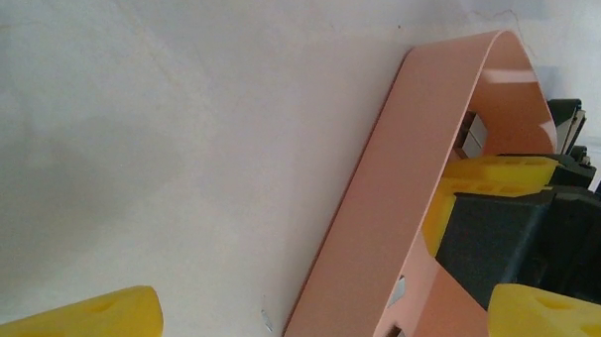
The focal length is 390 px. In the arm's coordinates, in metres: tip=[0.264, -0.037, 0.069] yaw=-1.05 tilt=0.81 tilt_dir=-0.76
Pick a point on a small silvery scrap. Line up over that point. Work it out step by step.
Small silvery scrap: at (266, 320)
Going straight down, the gripper lands at: (208, 237)
Gap right in the picture ~ 0.022 m
Gap up in the picture ~ -0.045 m
Picture right, in the arm's axes = (cos(yaw), sin(yaw)) = (cos(-1.05), sin(-1.05)) = (0.498, -0.867)
Picture up, in the arm's axes = (-sin(yaw), cos(yaw)) = (0.867, 0.498)
Move = gap right * picture right + gap up * picture up = 0.022 * (0.498, -0.867) + (-0.045) * (0.867, 0.498) = (-0.028, -0.041) m
Goal = tip + move = (0.264, -0.037) + (-0.028, -0.041) = (0.236, -0.078) m
Distance to move = sqrt((-0.028)**2 + (-0.041)**2) = 0.050 m
Lined up before the move (within 0.02 m)? 0.050 >= 0.02, so no
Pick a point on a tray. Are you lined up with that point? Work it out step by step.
Tray: at (397, 221)
Going straight down, the gripper lands at: (208, 237)
Gap right in the picture ~ 0.059 m
Gap up in the picture ~ -0.002 m
Picture right, in the arm's axes = (cos(yaw), sin(yaw)) = (cos(-1.05), sin(-1.05)) = (0.498, -0.867)
Picture up, in the arm's axes = (-sin(yaw), cos(yaw)) = (0.867, 0.498)
Move = gap right * picture right + gap up * picture up = 0.059 * (0.498, -0.867) + (-0.002) * (0.867, 0.498) = (0.028, -0.052) m
Goal = tip + move = (0.264, -0.037) + (0.028, -0.052) = (0.292, -0.089) m
Distance to move = sqrt(0.028**2 + (-0.052)**2) = 0.059 m
Lined up (within 0.02 m)? 0.059 >= 0.02, so no
